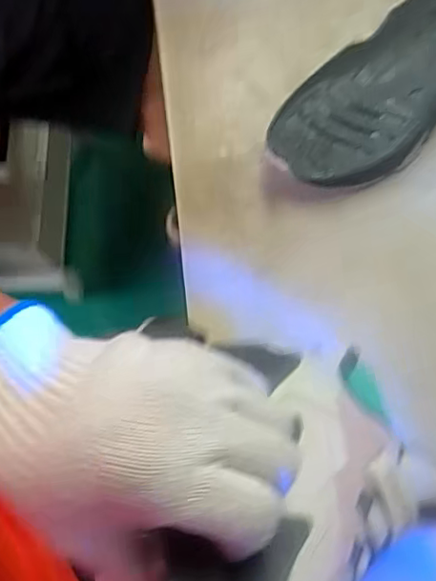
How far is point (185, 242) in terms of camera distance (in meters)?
0.438

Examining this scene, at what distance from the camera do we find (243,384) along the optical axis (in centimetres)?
27.0

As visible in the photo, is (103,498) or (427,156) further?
(427,156)

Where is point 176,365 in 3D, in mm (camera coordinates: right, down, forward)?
(-18, 32, 258)

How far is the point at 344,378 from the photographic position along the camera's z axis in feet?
1.155

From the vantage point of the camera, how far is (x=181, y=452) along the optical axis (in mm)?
225

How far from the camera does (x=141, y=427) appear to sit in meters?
0.231

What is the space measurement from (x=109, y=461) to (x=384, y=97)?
0.359 meters

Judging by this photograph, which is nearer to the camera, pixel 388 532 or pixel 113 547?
pixel 113 547

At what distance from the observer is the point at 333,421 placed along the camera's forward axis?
0.321 metres

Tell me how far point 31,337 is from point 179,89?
294 millimetres

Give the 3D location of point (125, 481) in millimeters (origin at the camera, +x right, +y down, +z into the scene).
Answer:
(-35, 72, 223)

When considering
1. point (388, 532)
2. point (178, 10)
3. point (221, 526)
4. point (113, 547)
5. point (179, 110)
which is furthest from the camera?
point (178, 10)

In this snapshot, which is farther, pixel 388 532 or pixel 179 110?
pixel 179 110

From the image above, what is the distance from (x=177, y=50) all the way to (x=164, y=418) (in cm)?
37.6

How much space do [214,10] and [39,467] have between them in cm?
43.6

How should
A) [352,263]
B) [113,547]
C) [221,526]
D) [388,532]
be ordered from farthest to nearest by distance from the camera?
[352,263], [388,532], [113,547], [221,526]

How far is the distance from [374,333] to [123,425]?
0.731ft

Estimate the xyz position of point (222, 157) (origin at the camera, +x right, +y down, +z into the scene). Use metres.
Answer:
(0.004, -0.101, 0.470)

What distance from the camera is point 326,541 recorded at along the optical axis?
268mm

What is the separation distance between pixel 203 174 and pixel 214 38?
5.24 inches

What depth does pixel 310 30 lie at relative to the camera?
0.507 m

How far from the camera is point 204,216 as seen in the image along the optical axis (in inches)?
17.86
